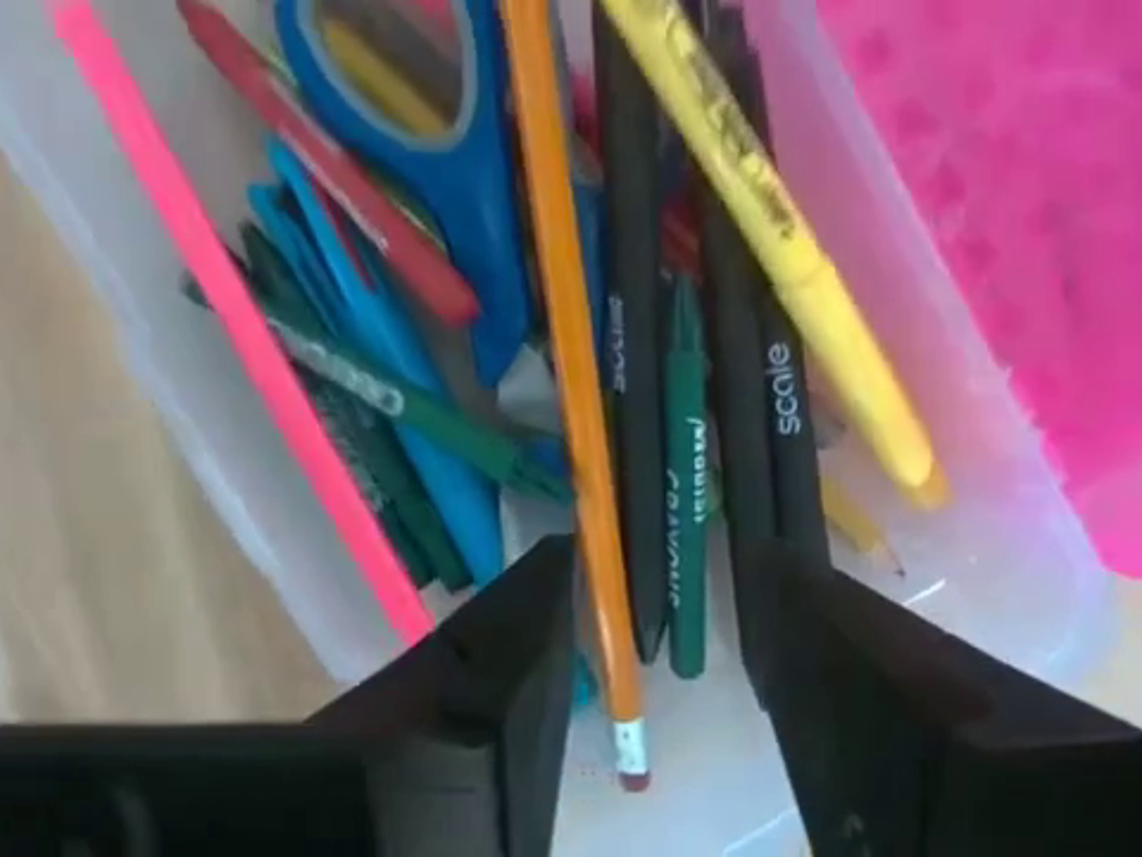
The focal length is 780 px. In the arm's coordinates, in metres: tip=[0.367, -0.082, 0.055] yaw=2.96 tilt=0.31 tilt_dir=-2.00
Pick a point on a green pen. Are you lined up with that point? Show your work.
Green pen: pixel (684, 486)
Spot straight below the gripper: (626, 515)
Error right in the picture ≈ 0.011 m
Error up in the picture ≈ 0.005 m
Picture right, in the arm's axes = (cos(yaw), sin(yaw)) = (cos(2.96), sin(2.96)) = (-0.984, 0.181)
Picture up, in the arm's axes = (-sin(yaw), cos(yaw)) = (-0.181, -0.984)
Move = error right × picture right + error up × picture up = 0.011 × (-0.984, 0.181) + 0.005 × (-0.181, -0.984) = (-0.012, -0.003) m
Goal = tip + move = (0.367, -0.082) + (-0.012, -0.003) = (0.355, -0.085) m
Length of the move = √((-0.012)² + (-0.003)²) = 0.012 m
Lined up (within 0.02 m)? 0.012 < 0.02, so yes
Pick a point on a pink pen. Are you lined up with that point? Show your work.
Pink pen: pixel (243, 336)
Spot straight below the gripper: (626, 515)
Error right in the picture ≈ -0.072 m
Error up in the picture ≈ 0.034 m
Picture right, in the arm's axes = (cos(yaw), sin(yaw)) = (cos(2.96), sin(2.96)) = (-0.984, 0.181)
Picture up, in the arm's axes = (-sin(yaw), cos(yaw)) = (-0.181, -0.984)
Move = error right × picture right + error up × picture up = -0.072 × (-0.984, 0.181) + 0.034 × (-0.181, -0.984) = (0.065, -0.046) m
Goal = tip + move = (0.367, -0.082) + (0.065, -0.046) = (0.432, -0.128) m
Length of the move = √(0.065² + (-0.046)²) = 0.080 m
Lined up (within 0.02 m)? 0.080 ≥ 0.02, so no
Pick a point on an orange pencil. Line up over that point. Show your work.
Orange pencil: pixel (569, 405)
Spot straight below the gripper: (626, 515)
Error right in the picture ≈ -0.012 m
Error up in the picture ≈ 0.021 m
Picture right, in the arm's axes = (cos(yaw), sin(yaw)) = (cos(2.96), sin(2.96)) = (-0.984, 0.181)
Picture up, in the arm's axes = (-sin(yaw), cos(yaw)) = (-0.181, -0.984)
Move = error right × picture right + error up × picture up = -0.012 × (-0.984, 0.181) + 0.021 × (-0.181, -0.984) = (0.008, -0.023) m
Goal = tip + move = (0.367, -0.082) + (0.008, -0.023) = (0.375, -0.105) m
Length of the move = √(0.008² + (-0.023)²) = 0.024 m
Lined up before the move (within 0.02 m)? 0.024 ≥ 0.02, so no
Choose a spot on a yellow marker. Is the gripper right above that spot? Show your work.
Yellow marker: pixel (767, 239)
Spot straight below the gripper: (626, 515)
Error right in the picture ≈ 0.022 m
Error up in the picture ≈ 0.052 m
Picture right, in the arm's axes = (cos(yaw), sin(yaw)) = (cos(2.96), sin(2.96)) = (-0.984, 0.181)
Picture up, in the arm's axes = (-sin(yaw), cos(yaw)) = (-0.181, -0.984)
Move = error right × picture right + error up × picture up = 0.022 × (-0.984, 0.181) + 0.052 × (-0.181, -0.984) = (-0.031, -0.047) m
Goal = tip + move = (0.367, -0.082) + (-0.031, -0.047) = (0.336, -0.129) m
Length of the move = √((-0.031)² + (-0.047)²) = 0.056 m
Lined up (within 0.02 m)? 0.056 ≥ 0.02, so no
